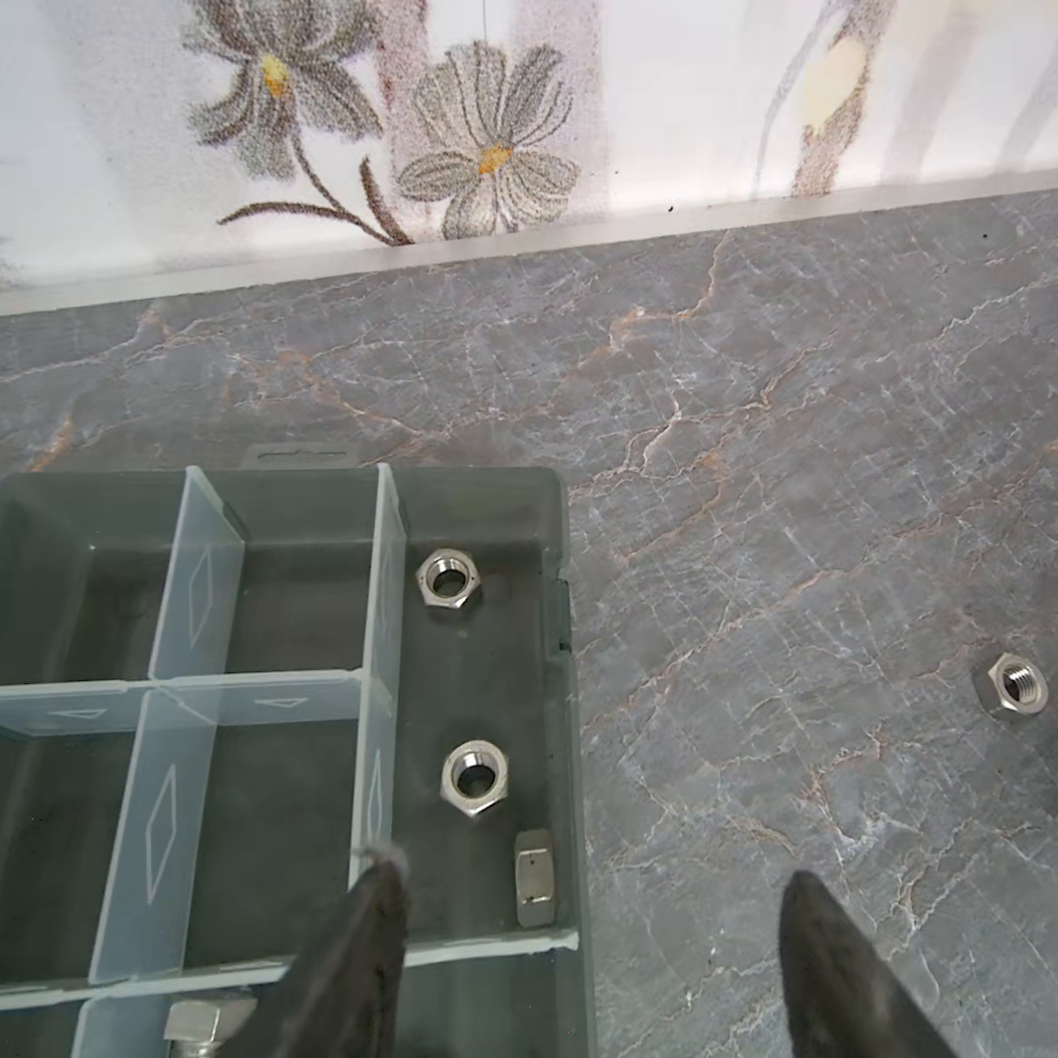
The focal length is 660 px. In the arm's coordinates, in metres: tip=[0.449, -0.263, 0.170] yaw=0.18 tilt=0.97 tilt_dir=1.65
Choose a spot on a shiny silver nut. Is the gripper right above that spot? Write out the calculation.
Shiny silver nut: at (447, 574)
Going straight down, the gripper lands at: (531, 899)
Offset right in the image ~ -0.037 m
Offset up in the image ~ 0.111 m
Image right, in the arm's axes = (cos(yaw), sin(yaw)) = (cos(0.18), sin(0.18)) = (0.984, 0.179)
Image up, in the arm's axes = (-sin(yaw), cos(yaw)) = (-0.179, 0.984)
Move = offset right * image right + offset up * image up = -0.037 * (0.984, 0.179) + 0.111 * (-0.179, 0.984) = (-0.056, 0.103) m
Target = tip + move = (0.449, -0.263) + (-0.056, 0.103) = (0.393, -0.160) m
Length of the move = sqrt((-0.056)**2 + 0.103**2) = 0.117 m
Lined up (within 0.02 m)? 0.117 >= 0.02, so no
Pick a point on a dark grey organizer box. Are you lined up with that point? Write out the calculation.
Dark grey organizer box: at (190, 633)
Going straight down, the gripper lands at: (531, 899)
Offset right in the image ~ -0.116 m
Offset up in the image ~ 0.073 m
Image right, in the arm's axes = (cos(yaw), sin(yaw)) = (cos(0.18), sin(0.18)) = (0.984, 0.179)
Image up, in the arm's axes = (-sin(yaw), cos(yaw)) = (-0.179, 0.984)
Move = offset right * image right + offset up * image up = -0.116 * (0.984, 0.179) + 0.073 * (-0.179, 0.984) = (-0.127, 0.051) m
Target = tip + move = (0.449, -0.263) + (-0.127, 0.051) = (0.322, -0.212) m
Length of the move = sqrt((-0.127)**2 + 0.051**2) = 0.137 m
Lined up (within 0.02 m)? 0.137 >= 0.02, so no
